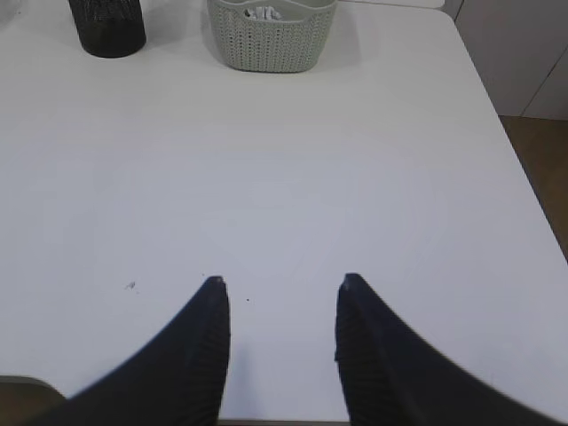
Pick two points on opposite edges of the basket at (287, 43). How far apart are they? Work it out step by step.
Physical size ≈ 13.4 cm
Edge pixels: (214, 36), (327, 36)
Apparent size = 327 − 214 = 113 px
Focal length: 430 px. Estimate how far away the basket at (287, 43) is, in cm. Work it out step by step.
Distance from the camera = focal length × physical size / apparent size = 430 × 13.4 / 113 = 51.0 cm
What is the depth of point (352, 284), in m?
0.109
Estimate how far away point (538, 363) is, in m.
0.342
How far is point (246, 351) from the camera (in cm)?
33.0
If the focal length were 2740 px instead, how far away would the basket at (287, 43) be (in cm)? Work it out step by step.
Distance from the camera = focal length × physical size / apparent size = 2740 × 13.4 / 113 = 324.9 cm
